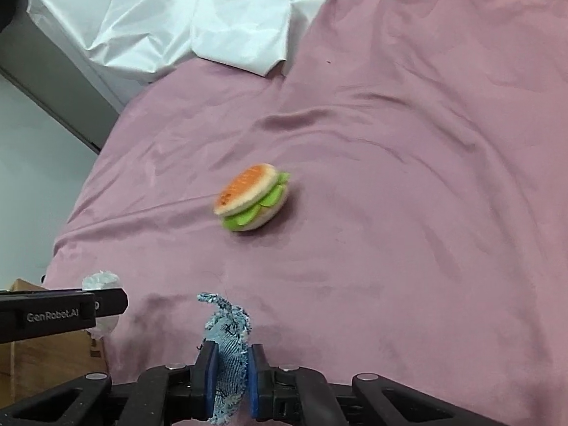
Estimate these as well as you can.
Input: Which object has the greater depth, the white cloth near (132, 9) or the cardboard box?
Output: the white cloth
Input: How far does the burger toy extend at its longest?
Output: 5.5 centimeters
Input: Need the farther of the blue fuzzy cloth near (228, 327) and the burger toy from the camera.
Output: the burger toy
